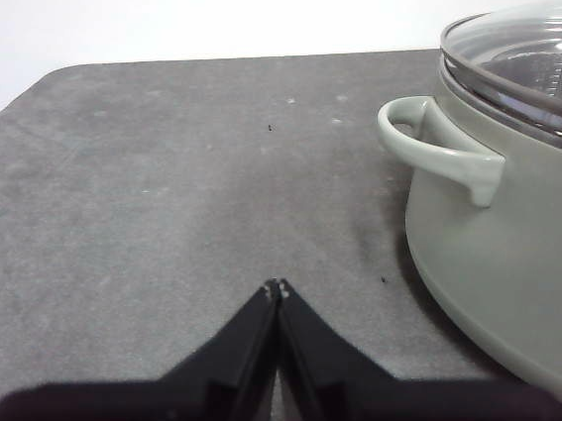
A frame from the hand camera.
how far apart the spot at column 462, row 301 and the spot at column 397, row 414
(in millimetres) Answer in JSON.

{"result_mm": 193}

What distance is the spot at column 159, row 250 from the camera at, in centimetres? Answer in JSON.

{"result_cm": 33.2}

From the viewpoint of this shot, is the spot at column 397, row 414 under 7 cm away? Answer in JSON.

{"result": true}

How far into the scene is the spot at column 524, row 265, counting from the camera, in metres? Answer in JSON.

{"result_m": 0.190}

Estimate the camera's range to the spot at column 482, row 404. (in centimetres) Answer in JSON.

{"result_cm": 5.4}

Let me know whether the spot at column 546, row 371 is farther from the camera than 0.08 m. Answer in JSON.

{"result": true}

